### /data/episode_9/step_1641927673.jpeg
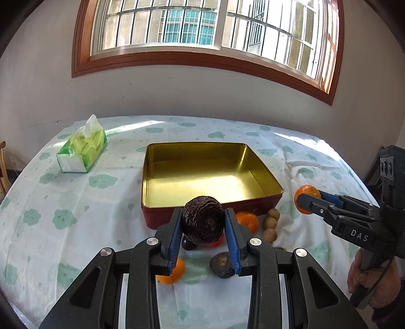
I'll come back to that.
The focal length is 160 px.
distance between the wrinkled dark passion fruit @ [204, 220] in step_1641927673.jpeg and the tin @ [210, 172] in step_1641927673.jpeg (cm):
24.2
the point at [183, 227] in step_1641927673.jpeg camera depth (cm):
10.6
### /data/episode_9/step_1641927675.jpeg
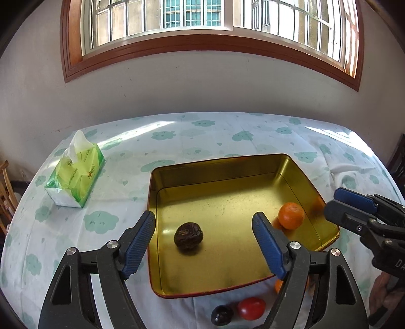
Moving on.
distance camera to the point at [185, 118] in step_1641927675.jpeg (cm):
46.0
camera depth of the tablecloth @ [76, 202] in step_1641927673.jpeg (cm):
21.9
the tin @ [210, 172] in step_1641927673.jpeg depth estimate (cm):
34.4
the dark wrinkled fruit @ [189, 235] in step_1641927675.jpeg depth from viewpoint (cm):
16.9
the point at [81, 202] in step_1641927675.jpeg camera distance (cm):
21.4
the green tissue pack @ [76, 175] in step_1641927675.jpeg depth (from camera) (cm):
21.1
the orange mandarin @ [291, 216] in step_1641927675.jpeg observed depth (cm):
18.1
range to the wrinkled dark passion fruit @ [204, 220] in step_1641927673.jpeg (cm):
10.5
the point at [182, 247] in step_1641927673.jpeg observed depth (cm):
19.8
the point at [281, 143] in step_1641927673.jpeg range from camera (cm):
53.5
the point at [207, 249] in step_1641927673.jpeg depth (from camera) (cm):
20.3
